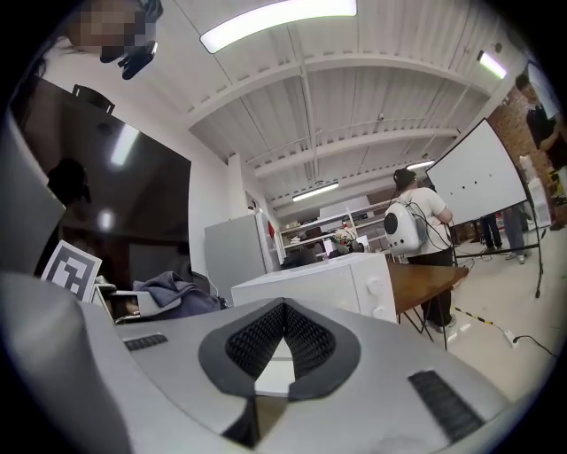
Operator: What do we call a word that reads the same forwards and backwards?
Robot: A word that reads the same both ways is called a palindrome.
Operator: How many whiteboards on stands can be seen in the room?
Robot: There is one whiteboard on a stand.
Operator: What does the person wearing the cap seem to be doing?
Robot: Standing by a table
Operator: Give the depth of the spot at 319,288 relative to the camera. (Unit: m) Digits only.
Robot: 0.32
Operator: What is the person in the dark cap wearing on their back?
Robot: A white backpack is on that person's back.
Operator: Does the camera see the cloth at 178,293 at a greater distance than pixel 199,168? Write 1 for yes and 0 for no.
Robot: 0
